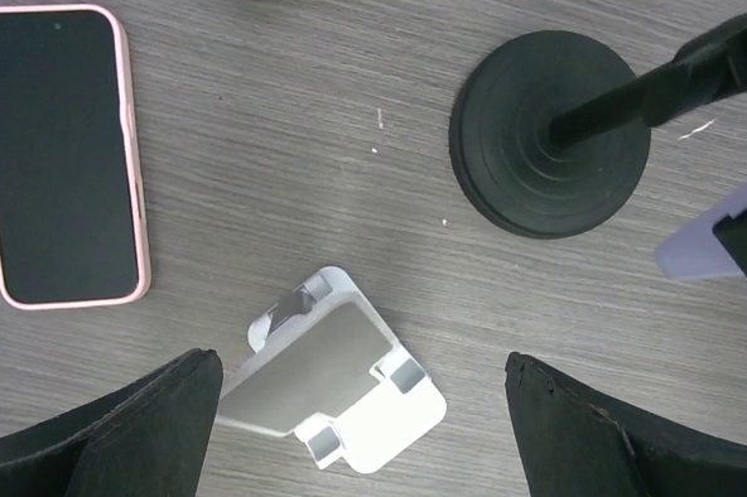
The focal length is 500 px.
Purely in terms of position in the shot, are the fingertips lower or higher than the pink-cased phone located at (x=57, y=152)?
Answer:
lower
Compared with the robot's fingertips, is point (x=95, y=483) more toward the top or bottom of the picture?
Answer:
bottom
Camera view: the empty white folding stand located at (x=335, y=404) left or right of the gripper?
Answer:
left
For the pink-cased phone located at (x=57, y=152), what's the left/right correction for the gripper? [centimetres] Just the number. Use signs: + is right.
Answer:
-15.6
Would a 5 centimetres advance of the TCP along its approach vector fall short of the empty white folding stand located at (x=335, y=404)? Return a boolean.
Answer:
false
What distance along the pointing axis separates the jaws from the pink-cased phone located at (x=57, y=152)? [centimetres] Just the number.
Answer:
13.7
